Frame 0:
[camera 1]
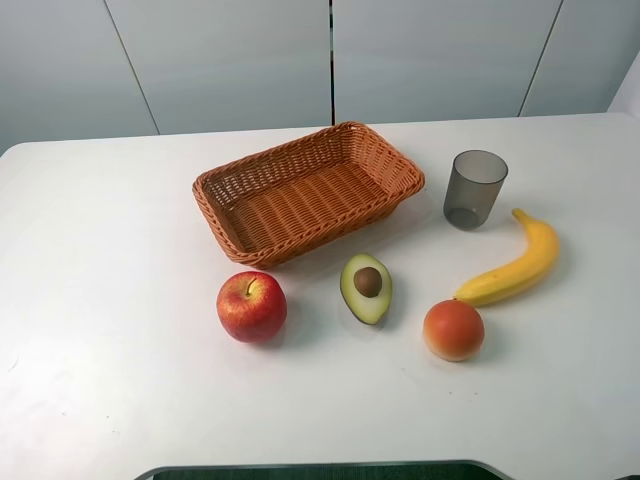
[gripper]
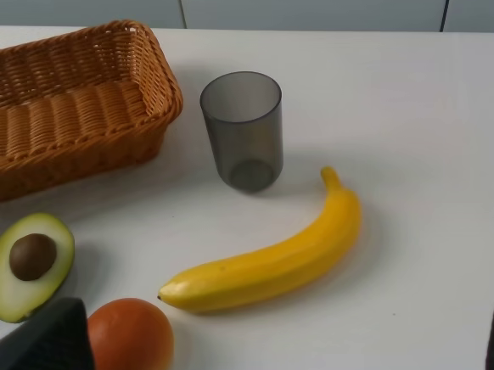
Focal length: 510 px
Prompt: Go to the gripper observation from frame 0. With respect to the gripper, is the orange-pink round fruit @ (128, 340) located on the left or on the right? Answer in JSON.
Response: {"value": "left"}

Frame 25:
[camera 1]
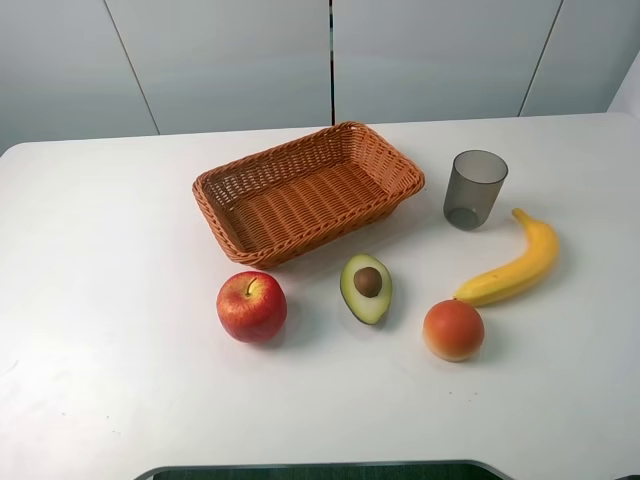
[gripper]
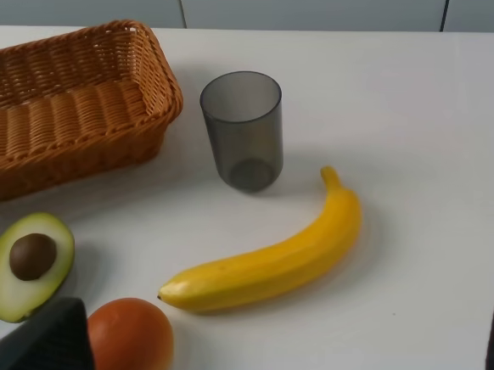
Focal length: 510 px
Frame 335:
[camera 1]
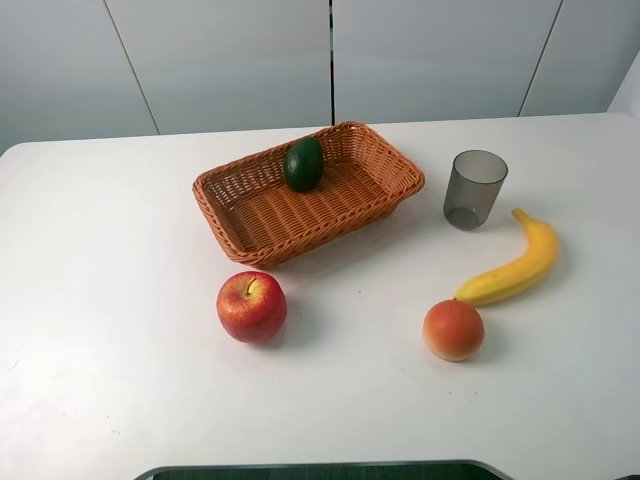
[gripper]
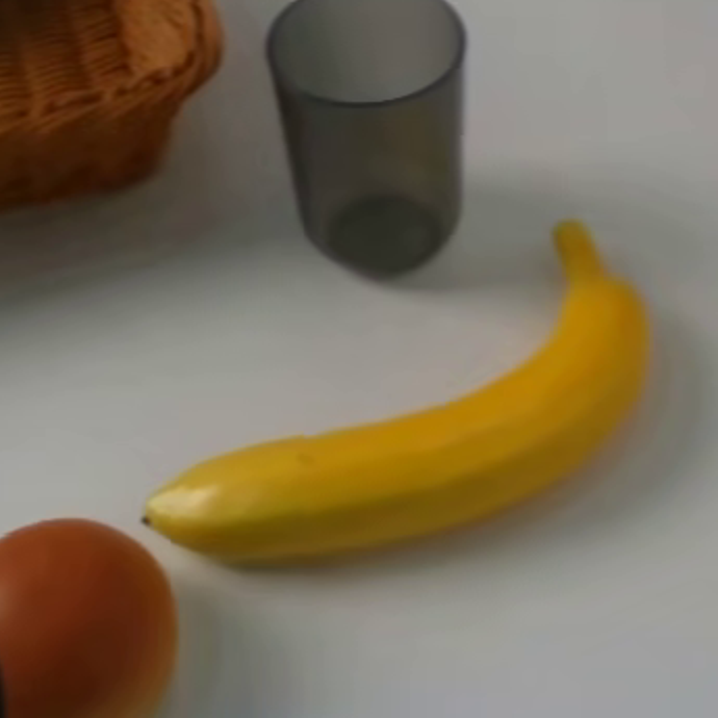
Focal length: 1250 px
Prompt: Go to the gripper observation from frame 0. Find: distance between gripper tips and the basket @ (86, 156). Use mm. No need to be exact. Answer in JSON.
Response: {"value_mm": 393}

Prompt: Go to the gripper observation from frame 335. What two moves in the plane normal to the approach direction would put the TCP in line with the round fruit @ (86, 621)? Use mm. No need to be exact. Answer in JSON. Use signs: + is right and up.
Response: {"right_mm": -99, "up_mm": -154}

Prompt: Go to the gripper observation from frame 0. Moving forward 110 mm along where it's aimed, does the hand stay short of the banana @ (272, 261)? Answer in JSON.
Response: {"value": true}

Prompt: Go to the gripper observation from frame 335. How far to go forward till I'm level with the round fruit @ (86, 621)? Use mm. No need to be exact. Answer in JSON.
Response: {"value_mm": 182}

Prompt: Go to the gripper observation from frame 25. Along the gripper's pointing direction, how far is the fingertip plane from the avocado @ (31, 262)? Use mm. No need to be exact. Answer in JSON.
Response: {"value_mm": 249}

